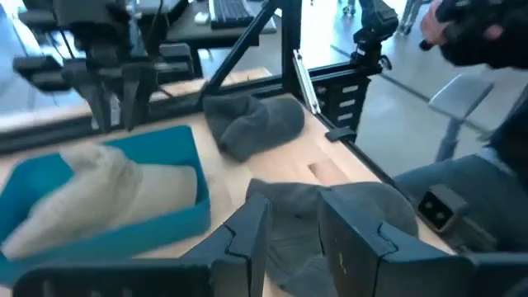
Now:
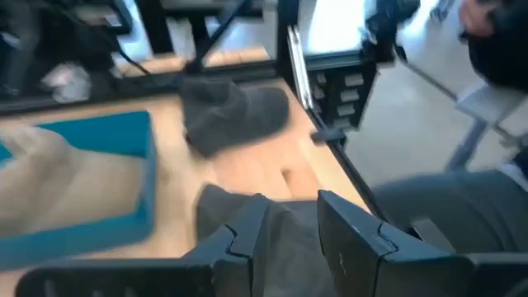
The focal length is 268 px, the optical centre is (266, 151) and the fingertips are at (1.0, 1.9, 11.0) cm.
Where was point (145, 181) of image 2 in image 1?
[197, 184]
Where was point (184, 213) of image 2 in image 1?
[232, 206]
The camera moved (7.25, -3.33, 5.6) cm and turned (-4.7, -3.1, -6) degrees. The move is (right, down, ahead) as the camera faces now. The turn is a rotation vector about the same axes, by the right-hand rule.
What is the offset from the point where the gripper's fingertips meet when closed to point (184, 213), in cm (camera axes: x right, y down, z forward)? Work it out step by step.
In image 1: (232, 206)
Lens distortion: small
Corrected for the turn = (232, 206) rotated by (4.7, 3.1, 6) degrees = (243, 180)
Shift in x = 243 - 184 = 59 px
Pixels from centre = 243 - 266 = -23 px
Depth = (focal length * move right - pixels from centre * move ahead) / shift = (268 * 7.25 - (-23) * 5.6) / 59 = (1943 - (-128.8)) / 59 = 2071.8 / 59 = 35.1 cm
Right of the camera = (x - centre x) * depth / focal length = (184 - 266) * 35.1 / 268 = -10.7 cm
Down from the camera = (y - centre y) * depth / focal length = (213 - 151) * 35.1 / 268 = 8.1 cm
From the fingertips = (right, down, depth) - fingertips = (-10.7, 8.1, 35.1) - (1.0, 1.9, 11.0) = (-11.7, 6.2, 24.1) cm
Between the fingers? no
